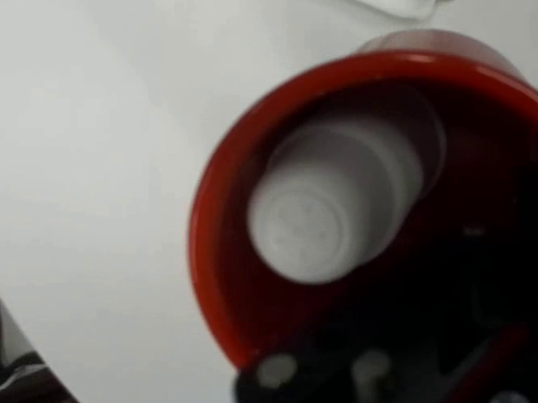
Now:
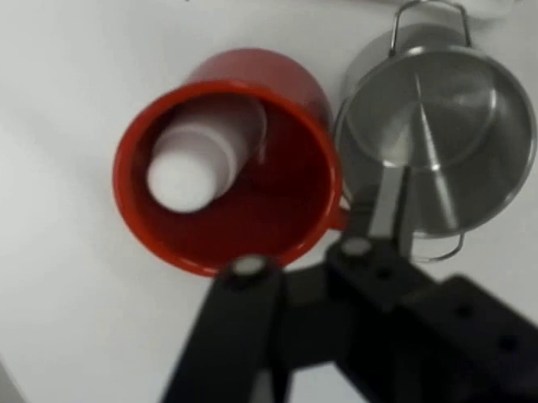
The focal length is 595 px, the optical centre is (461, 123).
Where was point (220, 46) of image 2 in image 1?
[160, 15]
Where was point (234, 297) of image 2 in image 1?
on the gripper
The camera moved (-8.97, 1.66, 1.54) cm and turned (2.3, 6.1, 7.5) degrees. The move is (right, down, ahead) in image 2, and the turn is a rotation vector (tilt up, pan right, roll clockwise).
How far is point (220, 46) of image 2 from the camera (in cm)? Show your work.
In image 1: (160, 15)
Lens distortion: small
Without the rotation = (160, 15) rotated by (-2.3, -6.1, -7.5) degrees = (67, 80)
Disparity in x = 67 − 220 = -153 px
Pixels from centre = 67 − 461 = -394 px
Depth = (focal length × move right − pixels from centre × move ahead) ÷ disparity = (595 × (-8.97) − (-394) × 1.54) ÷ (-153) = (-5337.15 − (-606.76)) ÷ (-153) = -4730.39 ÷ (-153) = 30.9 cm
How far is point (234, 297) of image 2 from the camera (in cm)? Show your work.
In image 1: it moves with the camera, so can't triangulate
Depth by eye ≈ 9.8 cm
